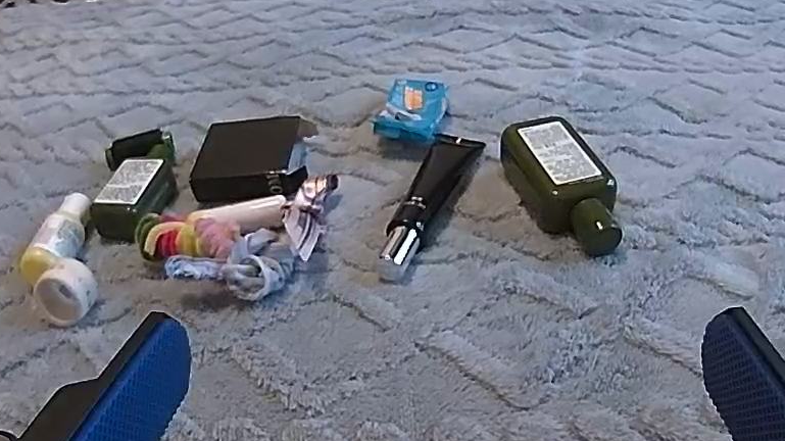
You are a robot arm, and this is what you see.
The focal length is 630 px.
Q: If the frame were rotated by one half-turn, where would the large green bottle at (552,166) sit relative to the blue snack packet at (416,106), left or right?
1. left 2. right
A: 1
Q: To push the large green bottle at (552,166) away from the blue snack packet at (416,106), should I put my hand on the right or left side of the large green bottle at (552,166), as seen from the camera?
1. right 2. left
A: 2
